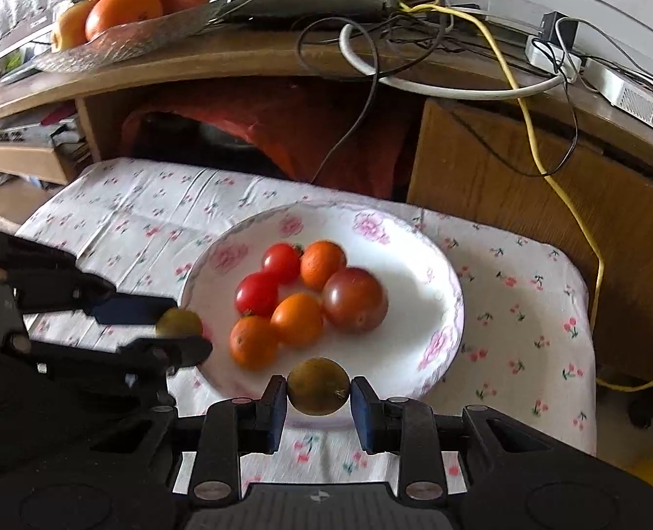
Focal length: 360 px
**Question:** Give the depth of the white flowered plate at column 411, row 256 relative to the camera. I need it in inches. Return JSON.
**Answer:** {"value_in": 10.3}

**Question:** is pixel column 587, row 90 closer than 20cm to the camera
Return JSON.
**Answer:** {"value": false}

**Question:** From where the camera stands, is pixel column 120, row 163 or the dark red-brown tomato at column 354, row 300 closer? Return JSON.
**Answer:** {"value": "dark red-brown tomato at column 354, row 300"}

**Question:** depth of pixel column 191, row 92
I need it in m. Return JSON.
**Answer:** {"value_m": 0.412}

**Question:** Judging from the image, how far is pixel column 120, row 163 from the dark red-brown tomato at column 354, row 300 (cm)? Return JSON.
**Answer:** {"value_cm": 36.7}

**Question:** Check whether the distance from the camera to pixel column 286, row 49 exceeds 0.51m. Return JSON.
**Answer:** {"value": false}

